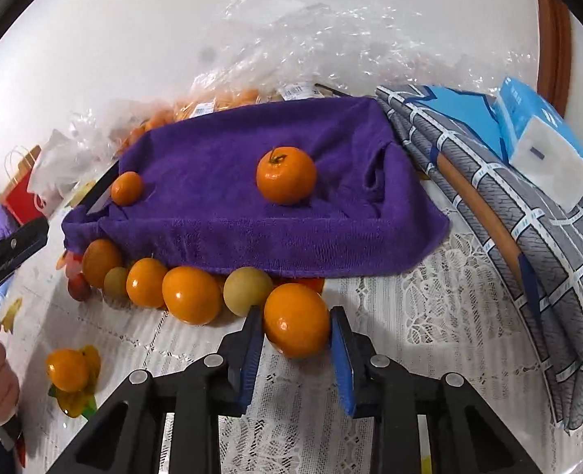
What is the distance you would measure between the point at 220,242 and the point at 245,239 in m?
0.02

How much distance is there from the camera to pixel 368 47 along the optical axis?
295mm

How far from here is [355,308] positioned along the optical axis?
0.418ft

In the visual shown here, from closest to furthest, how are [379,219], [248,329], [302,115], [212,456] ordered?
[212,456]
[248,329]
[379,219]
[302,115]

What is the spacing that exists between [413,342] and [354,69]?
356 mm

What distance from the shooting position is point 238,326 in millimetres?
133

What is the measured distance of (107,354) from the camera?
127 mm

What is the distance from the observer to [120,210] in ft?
0.75

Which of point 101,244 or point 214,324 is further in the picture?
point 101,244

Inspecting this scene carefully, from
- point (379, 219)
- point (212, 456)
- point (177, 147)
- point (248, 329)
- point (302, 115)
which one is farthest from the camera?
point (177, 147)

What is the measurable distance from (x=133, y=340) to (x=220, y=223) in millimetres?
101

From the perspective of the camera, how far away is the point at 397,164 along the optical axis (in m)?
0.15

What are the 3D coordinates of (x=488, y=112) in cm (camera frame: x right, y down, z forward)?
(23.0, -15.1, 20.2)

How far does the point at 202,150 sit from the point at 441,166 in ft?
0.86

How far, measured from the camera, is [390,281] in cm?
13.4

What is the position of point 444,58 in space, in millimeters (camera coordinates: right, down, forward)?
(242, -293, 272)

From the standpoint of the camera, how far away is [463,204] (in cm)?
14.6

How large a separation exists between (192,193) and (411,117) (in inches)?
8.23

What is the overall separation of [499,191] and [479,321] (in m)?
0.08

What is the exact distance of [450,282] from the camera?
125 mm

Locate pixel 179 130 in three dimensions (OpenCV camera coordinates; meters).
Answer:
(-0.158, -0.151, 0.307)

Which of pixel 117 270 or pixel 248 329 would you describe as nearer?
pixel 248 329

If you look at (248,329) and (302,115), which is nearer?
(248,329)
